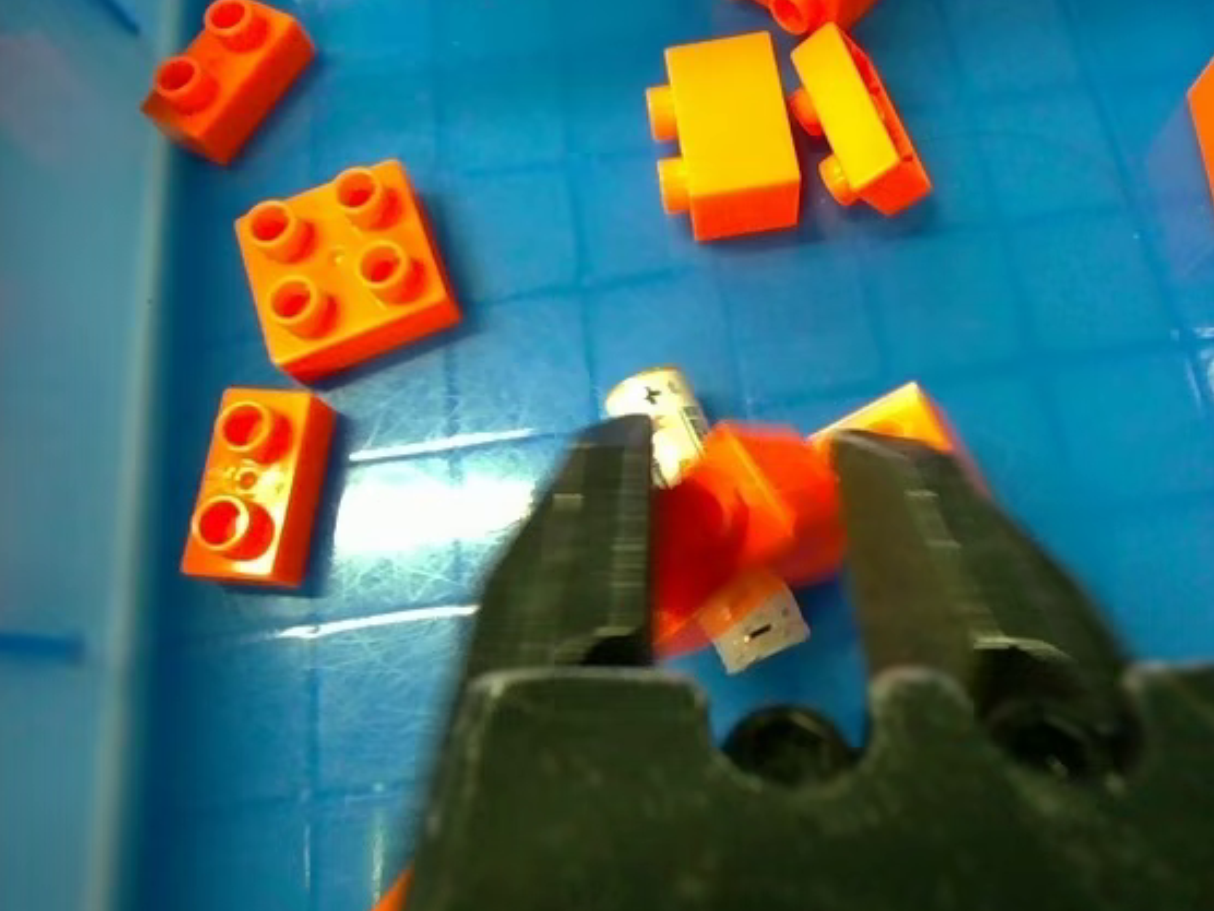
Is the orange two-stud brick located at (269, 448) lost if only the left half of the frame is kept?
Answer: No
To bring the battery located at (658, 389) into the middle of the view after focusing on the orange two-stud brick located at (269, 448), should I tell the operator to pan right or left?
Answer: Right
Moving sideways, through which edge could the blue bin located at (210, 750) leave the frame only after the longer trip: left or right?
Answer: Right
